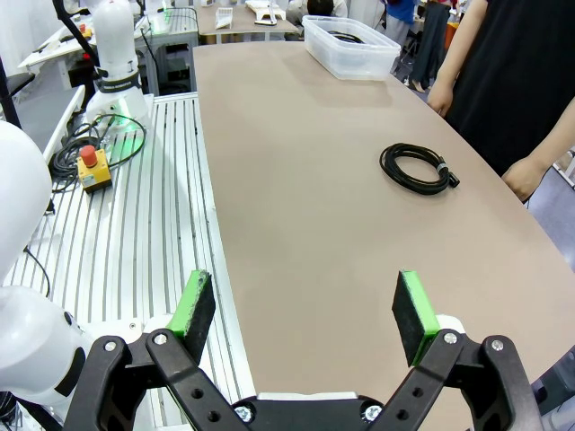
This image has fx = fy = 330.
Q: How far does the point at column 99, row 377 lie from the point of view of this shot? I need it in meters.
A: 0.075m.
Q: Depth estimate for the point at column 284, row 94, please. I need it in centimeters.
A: 74.2cm.
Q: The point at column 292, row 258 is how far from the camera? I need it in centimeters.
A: 42.6cm.
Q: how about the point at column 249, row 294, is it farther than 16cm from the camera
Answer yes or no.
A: Yes.
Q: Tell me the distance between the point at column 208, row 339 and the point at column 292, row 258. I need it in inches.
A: 7.8in.
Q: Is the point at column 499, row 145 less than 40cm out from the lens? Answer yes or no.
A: No.
